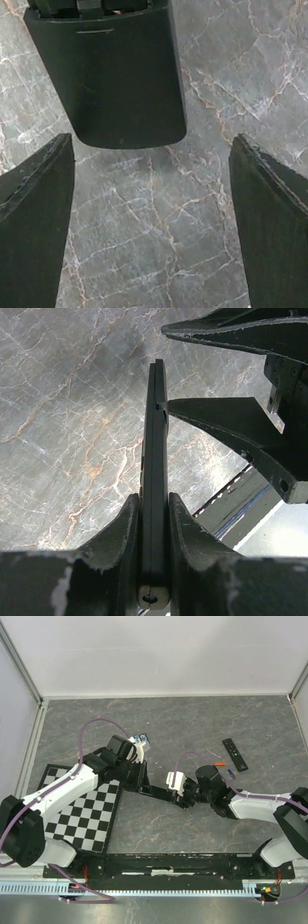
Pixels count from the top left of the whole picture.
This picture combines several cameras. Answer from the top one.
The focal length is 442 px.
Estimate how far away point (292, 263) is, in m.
0.080
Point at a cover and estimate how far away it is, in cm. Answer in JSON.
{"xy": [120, 77], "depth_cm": 12.5}
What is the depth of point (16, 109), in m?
0.180
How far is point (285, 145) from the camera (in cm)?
20.2
